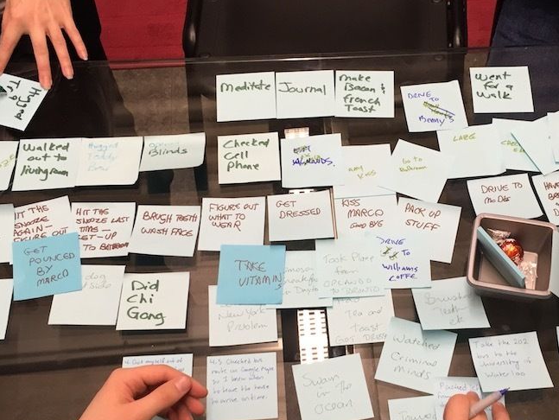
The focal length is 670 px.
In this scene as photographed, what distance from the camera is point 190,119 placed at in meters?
1.20

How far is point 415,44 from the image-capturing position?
1.47 metres

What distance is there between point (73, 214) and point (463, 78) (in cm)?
71

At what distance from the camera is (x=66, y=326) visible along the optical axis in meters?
1.00

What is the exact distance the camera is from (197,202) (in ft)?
3.60

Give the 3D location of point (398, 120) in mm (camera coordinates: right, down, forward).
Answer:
(207, -154, 1152)

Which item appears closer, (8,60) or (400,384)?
(400,384)

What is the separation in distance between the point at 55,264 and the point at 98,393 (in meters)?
0.24

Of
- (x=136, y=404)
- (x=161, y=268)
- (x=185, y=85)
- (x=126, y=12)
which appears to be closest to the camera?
(x=136, y=404)

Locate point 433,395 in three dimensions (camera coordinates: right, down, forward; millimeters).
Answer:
(210, 254, 880)

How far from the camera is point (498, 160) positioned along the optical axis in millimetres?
1078

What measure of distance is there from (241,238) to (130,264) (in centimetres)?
17

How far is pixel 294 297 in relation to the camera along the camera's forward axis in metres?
0.98

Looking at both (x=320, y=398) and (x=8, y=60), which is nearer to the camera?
(x=320, y=398)

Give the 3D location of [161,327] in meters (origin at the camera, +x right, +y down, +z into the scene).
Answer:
(-0.17, 0.17, 0.98)

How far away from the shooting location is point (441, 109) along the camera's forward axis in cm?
115

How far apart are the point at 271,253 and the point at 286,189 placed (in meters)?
0.13

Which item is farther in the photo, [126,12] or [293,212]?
[126,12]

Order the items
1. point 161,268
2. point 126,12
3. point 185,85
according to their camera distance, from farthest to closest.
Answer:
point 126,12 > point 185,85 > point 161,268

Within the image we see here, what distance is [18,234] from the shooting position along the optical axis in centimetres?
108

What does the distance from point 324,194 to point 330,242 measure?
0.09 meters

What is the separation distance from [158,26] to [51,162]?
130cm

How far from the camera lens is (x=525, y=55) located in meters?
1.22
